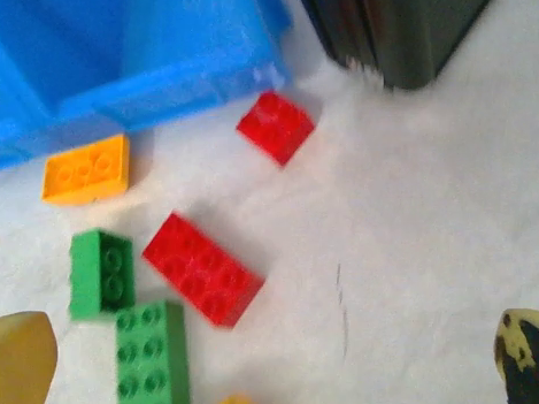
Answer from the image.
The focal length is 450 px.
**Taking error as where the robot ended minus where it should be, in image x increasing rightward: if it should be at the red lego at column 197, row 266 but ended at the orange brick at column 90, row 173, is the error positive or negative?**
negative

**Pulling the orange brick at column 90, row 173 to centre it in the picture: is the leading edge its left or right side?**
right

